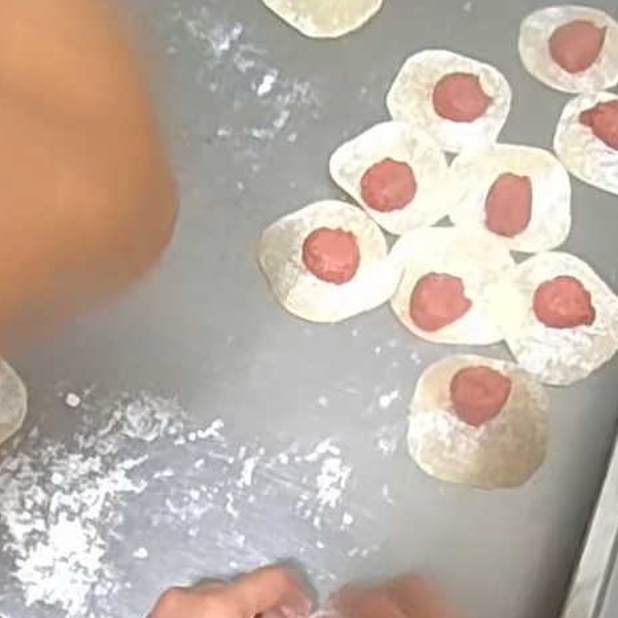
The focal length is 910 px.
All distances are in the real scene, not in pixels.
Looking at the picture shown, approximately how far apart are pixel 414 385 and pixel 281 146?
0.191 m

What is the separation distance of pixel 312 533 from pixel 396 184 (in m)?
0.230

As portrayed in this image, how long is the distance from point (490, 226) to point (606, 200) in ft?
0.289

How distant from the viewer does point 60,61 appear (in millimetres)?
275

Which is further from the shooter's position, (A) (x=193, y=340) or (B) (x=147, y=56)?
(B) (x=147, y=56)

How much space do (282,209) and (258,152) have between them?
0.155 feet

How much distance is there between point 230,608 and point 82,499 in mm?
131

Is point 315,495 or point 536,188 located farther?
point 536,188

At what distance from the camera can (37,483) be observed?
513mm

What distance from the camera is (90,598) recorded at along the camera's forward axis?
488 mm

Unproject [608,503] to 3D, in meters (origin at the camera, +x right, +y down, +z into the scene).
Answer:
(0.157, 0.102, 0.476)

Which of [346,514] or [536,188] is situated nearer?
[346,514]

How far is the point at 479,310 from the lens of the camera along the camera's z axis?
0.573 m

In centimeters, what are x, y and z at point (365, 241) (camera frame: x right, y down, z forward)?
(3.7, -4.3, 59.2)

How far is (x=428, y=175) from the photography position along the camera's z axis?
61.4cm

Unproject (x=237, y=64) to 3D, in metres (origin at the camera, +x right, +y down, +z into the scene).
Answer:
(-0.050, -0.173, 0.654)

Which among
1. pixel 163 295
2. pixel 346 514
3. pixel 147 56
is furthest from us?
pixel 147 56

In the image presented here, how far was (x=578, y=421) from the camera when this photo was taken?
547 millimetres

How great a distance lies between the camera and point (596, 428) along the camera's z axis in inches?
21.48

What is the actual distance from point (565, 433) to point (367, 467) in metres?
0.123

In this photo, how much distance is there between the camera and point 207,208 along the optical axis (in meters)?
0.599

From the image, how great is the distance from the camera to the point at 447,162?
2.037 feet

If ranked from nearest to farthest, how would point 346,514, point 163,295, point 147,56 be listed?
point 346,514 → point 163,295 → point 147,56
